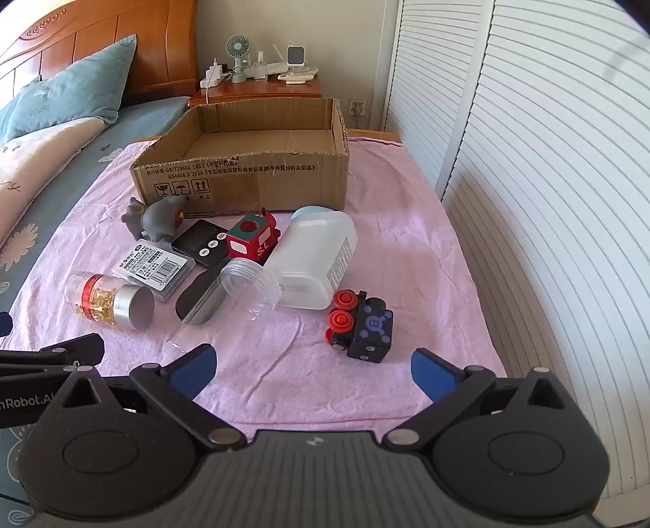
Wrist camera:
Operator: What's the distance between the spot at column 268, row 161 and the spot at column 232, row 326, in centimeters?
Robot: 16.9 centimeters.
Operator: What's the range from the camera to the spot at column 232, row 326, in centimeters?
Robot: 25.1 centimeters.
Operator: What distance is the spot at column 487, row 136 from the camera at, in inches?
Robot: 19.5 inches.
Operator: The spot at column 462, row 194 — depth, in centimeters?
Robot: 62.6 centimeters.
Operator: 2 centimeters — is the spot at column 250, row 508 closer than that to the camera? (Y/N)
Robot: N.
